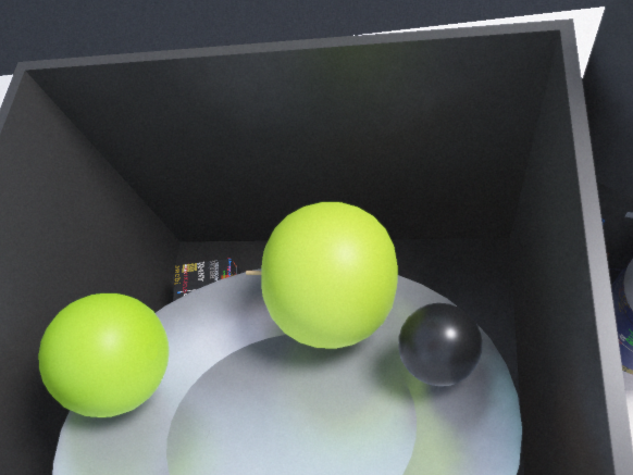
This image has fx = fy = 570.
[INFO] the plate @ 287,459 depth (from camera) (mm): 278
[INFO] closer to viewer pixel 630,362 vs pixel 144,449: pixel 144,449
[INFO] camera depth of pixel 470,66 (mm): 297
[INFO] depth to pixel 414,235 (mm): 469
